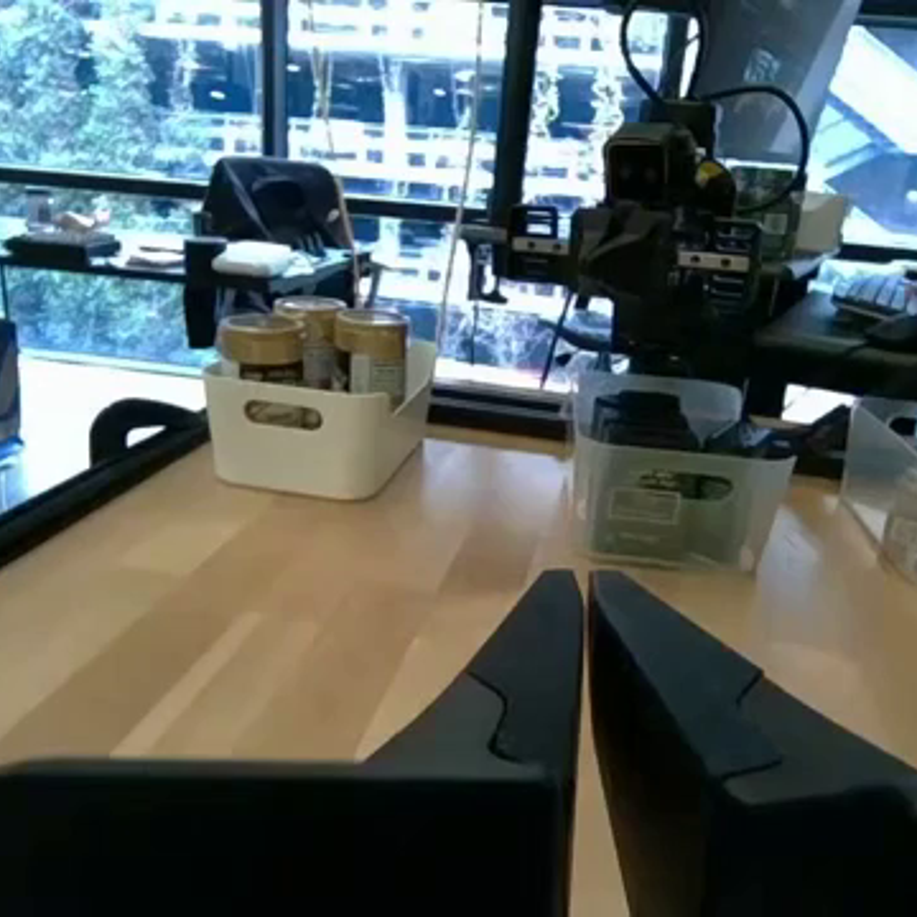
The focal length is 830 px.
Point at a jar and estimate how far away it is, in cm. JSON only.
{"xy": [370, 329], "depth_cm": 62.8}
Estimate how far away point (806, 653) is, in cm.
44.6
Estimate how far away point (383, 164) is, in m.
2.877
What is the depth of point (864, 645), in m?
0.456
